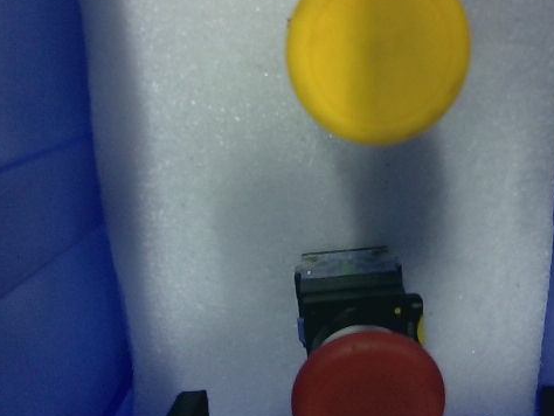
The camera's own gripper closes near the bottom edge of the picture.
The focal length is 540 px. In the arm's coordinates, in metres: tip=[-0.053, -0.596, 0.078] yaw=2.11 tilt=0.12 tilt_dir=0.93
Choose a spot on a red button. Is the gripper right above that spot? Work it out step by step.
Red button: pixel (368, 397)
Where the gripper would land: (370, 403)
Error right in the image ≈ -0.003 m
Error up in the image ≈ 0.018 m
Image right, in the arm's axes = (cos(yaw), sin(yaw)) = (cos(2.11), sin(2.11)) = (-0.513, 0.858)
Image up, in the arm's axes = (-sin(yaw), cos(yaw)) = (-0.858, -0.513)
Move = error right × image right + error up × image up = -0.003 × (-0.513, 0.858) + 0.018 × (-0.858, -0.513) = (-0.014, -0.012) m
New position = tip + move = (-0.053, -0.596) + (-0.014, -0.012) = (-0.067, -0.608) m
Distance to move = √((-0.014)² + (-0.012)²) = 0.018 m
Lined up (within 0.02 m)? 0.018 < 0.02, so yes
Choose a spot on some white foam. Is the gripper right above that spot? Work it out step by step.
White foam: pixel (186, 220)
Where the gripper would land: (370, 403)
Error right in the image ≈ -0.060 m
Error up in the image ≈ 0.045 m
Image right, in the arm's axes = (cos(yaw), sin(yaw)) = (cos(2.11), sin(2.11)) = (-0.513, 0.858)
Image up, in the arm's axes = (-sin(yaw), cos(yaw)) = (-0.858, -0.513)
Move = error right × image right + error up × image up = -0.060 × (-0.513, 0.858) + 0.045 × (-0.858, -0.513) = (-0.008, -0.075) m
New position = tip + move = (-0.053, -0.596) + (-0.008, -0.075) = (-0.061, -0.671) m
Distance to move = √((-0.008)² + (-0.075)²) = 0.075 m
Lined up (within 0.02 m)? 0.075 ≥ 0.02, so no
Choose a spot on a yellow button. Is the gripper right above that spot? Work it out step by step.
Yellow button: pixel (378, 47)
Where the gripper would land: (370, 403)
Error right in the image ≈ -0.001 m
Error up in the image ≈ 0.099 m
Image right, in the arm's axes = (cos(yaw), sin(yaw)) = (cos(2.11), sin(2.11)) = (-0.513, 0.858)
Image up, in the arm's axes = (-sin(yaw), cos(yaw)) = (-0.858, -0.513)
Move = error right × image right + error up × image up = -0.001 × (-0.513, 0.858) + 0.099 × (-0.858, -0.513) = (-0.084, -0.052) m
New position = tip + move = (-0.053, -0.596) + (-0.084, -0.052) = (-0.137, -0.648) m
Distance to move = √((-0.084)² + (-0.052)²) = 0.099 m
Lined up (within 0.02 m)? 0.099 ≥ 0.02, so no
